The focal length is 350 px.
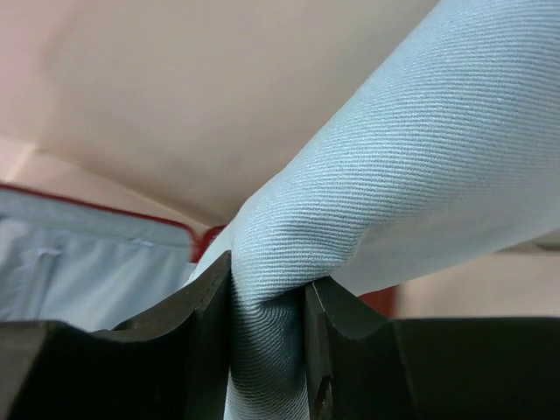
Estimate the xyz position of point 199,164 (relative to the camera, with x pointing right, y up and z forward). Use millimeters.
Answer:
(-124, 74, 525)

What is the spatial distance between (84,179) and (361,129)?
67.5 cm

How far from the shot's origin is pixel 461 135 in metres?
0.10

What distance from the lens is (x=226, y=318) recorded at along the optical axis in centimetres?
10.4

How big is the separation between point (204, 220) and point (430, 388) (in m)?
0.73

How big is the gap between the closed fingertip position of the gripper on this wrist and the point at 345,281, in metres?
0.04

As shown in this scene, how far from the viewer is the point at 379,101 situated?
109mm

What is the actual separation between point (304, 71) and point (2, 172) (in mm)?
589

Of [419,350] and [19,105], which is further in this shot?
[19,105]

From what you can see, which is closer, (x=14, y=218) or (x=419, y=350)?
(x=419, y=350)

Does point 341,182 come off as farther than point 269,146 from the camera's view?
No

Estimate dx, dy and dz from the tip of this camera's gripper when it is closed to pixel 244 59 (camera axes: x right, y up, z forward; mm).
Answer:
(-29, 162, 172)

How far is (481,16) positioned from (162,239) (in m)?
0.67

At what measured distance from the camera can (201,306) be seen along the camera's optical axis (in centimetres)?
8.6

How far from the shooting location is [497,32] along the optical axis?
101 mm

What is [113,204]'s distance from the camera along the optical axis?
668 mm

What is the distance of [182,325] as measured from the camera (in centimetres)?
7.0

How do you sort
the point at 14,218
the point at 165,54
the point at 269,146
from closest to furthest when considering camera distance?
the point at 165,54 < the point at 269,146 < the point at 14,218

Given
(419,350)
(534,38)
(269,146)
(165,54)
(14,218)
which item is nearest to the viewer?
(419,350)

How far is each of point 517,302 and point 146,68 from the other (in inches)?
17.65

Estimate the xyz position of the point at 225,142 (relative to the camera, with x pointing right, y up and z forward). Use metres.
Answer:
(-0.074, 0.092, 0.454)

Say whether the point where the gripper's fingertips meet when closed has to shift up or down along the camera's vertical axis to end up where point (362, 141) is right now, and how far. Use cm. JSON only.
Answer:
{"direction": "up", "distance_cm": 4.1}

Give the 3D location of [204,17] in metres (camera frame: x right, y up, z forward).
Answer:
(-0.066, 0.166, 0.292)

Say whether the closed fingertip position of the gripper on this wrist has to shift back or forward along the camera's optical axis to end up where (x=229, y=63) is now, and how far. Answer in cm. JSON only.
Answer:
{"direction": "forward", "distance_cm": 18.1}

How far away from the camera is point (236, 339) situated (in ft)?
0.36

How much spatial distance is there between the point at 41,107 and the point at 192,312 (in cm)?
54.5

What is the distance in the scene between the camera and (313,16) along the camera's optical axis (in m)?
0.27
